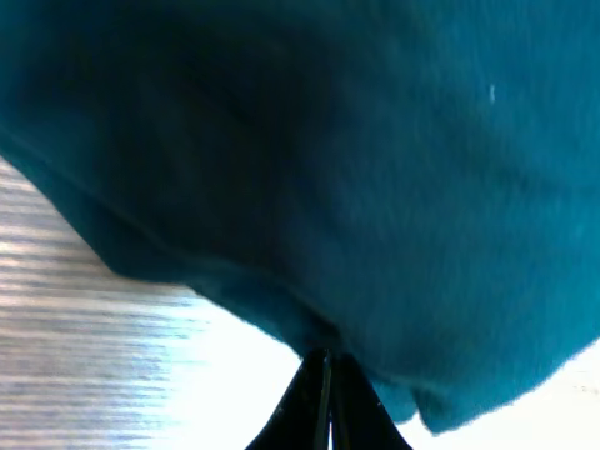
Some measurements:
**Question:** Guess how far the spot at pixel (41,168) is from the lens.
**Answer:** About 3.9 inches.

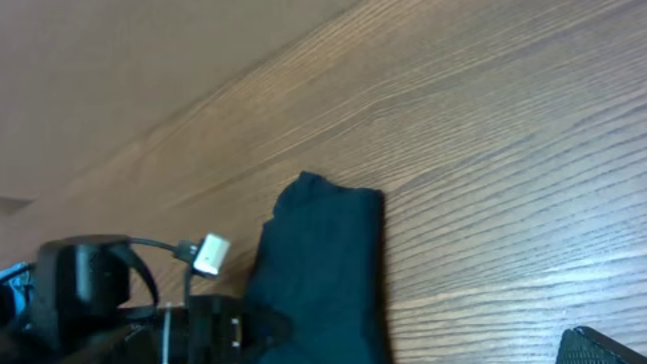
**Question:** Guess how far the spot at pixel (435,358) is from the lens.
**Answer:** About 14.7 inches.

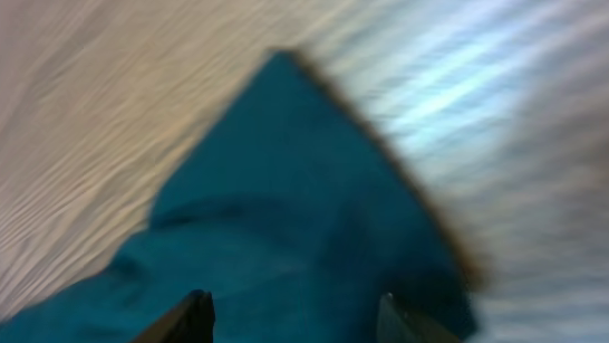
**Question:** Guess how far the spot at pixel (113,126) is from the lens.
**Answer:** About 8.9 inches.

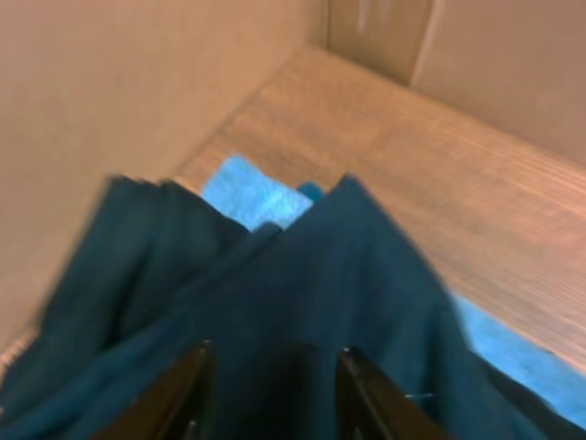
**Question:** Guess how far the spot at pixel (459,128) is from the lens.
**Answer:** About 14.4 inches.

